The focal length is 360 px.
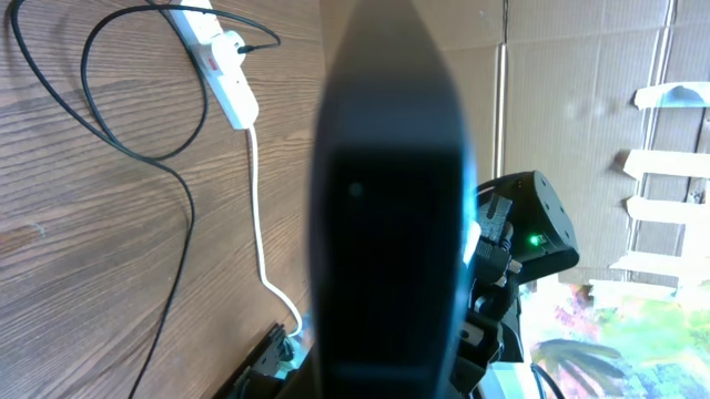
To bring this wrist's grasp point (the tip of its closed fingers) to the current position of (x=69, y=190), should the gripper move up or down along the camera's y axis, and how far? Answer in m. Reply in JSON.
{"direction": "up", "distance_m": 0.044}

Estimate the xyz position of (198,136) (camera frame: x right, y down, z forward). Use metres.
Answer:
(-0.236, -0.095, 0.536)

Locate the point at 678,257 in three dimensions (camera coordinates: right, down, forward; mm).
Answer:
(776, 138, 859)

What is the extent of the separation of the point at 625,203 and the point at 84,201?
1.049 metres

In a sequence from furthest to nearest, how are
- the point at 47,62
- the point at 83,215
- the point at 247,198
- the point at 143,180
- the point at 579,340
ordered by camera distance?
1. the point at 579,340
2. the point at 247,198
3. the point at 143,180
4. the point at 83,215
5. the point at 47,62

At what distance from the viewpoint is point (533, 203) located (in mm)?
237

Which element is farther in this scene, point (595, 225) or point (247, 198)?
point (595, 225)

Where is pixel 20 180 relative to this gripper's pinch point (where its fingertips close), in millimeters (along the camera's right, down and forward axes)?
(-310, -52, 236)

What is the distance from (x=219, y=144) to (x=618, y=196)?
0.897m

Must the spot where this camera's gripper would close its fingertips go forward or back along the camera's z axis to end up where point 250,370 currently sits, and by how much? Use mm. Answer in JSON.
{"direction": "back", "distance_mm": 33}

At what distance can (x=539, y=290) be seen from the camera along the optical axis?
0.995 m

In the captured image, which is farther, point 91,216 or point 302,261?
point 302,261

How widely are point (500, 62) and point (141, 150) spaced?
2.522 ft

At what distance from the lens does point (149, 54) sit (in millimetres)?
455

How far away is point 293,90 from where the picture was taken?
0.800m

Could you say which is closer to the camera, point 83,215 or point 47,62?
point 47,62

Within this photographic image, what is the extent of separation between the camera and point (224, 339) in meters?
0.603

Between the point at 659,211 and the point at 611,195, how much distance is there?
0.351 feet

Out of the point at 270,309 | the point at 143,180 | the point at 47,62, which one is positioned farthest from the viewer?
the point at 270,309

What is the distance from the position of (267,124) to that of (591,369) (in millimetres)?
1112

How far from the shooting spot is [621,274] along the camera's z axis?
912 millimetres

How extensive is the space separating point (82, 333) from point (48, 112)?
23.3 centimetres

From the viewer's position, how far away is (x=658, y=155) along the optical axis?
0.801 meters

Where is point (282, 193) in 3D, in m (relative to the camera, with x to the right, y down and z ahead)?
(-0.156, -0.014, 0.763)

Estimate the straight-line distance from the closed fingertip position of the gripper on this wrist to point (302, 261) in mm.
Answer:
780

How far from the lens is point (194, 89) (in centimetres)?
52.7

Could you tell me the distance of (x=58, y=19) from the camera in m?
0.358
